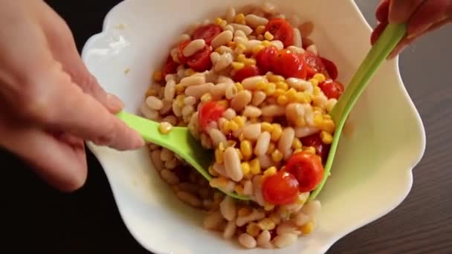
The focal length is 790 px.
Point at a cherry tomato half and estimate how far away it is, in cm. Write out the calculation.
Position in the image: (305, 170)
Edge pixels: (295, 153), (315, 186)
Size in pixels = sqrt((315 - 295)^2 + (186 - 153)^2) = 39 px
Real size ≈ 2.5 cm
Depth = focal length * real size / size in pixels = 790 * 2.5 / 39 = 50.6 cm
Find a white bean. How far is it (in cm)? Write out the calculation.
Position in the image: (233, 164)
Edge pixels: (228, 147), (237, 181)
Size in pixels = sqrt((237 - 228)^2 + (181 - 147)^2) = 35 px
Real size ≈ 2.3 cm
Depth = focal length * real size / size in pixels = 790 * 2.3 / 35 = 51.9 cm
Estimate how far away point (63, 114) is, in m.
0.40
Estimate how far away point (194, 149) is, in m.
0.54
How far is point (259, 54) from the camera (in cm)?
56.2
